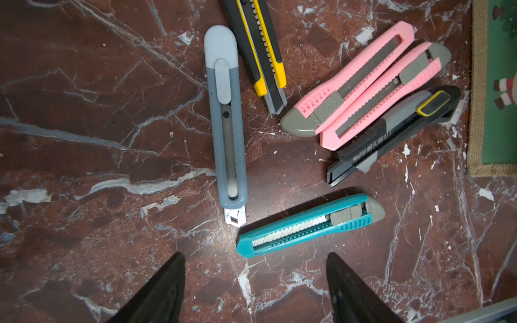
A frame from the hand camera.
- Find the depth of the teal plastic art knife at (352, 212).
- 184 mm.
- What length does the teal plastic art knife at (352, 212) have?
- 152 mm.
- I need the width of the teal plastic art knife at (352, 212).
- 28 mm.
